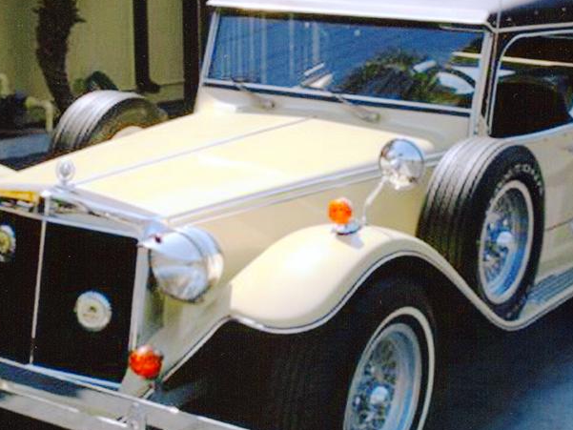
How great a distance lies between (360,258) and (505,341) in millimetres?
2371

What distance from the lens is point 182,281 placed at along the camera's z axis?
3802 mm

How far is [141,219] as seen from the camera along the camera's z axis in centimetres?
391

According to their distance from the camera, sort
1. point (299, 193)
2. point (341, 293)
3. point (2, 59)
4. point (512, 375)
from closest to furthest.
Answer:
1. point (341, 293)
2. point (299, 193)
3. point (512, 375)
4. point (2, 59)

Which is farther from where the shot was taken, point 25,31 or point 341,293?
point 25,31

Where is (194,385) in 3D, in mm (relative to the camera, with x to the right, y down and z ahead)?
(-312, 582, 4070)

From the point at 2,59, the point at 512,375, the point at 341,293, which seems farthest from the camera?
the point at 2,59

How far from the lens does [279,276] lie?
3821 mm

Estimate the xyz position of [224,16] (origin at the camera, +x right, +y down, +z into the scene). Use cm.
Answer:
(-29, -94, 570)

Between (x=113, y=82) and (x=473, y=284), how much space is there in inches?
327

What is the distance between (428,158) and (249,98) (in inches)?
39.3

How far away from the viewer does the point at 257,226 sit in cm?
425

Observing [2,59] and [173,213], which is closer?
[173,213]

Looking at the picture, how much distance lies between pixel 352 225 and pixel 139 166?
100 cm

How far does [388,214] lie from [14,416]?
1702 millimetres

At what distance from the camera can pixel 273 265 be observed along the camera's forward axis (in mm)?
3884

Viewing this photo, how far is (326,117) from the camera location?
5222 millimetres

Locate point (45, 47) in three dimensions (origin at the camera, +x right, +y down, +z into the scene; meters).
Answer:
(-2.18, -1.51, 10.83)

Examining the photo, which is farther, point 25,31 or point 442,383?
point 25,31

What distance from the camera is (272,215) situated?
14.2 feet

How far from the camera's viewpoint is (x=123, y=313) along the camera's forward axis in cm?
396

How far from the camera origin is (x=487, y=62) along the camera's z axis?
510 centimetres

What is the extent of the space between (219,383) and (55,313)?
622 millimetres
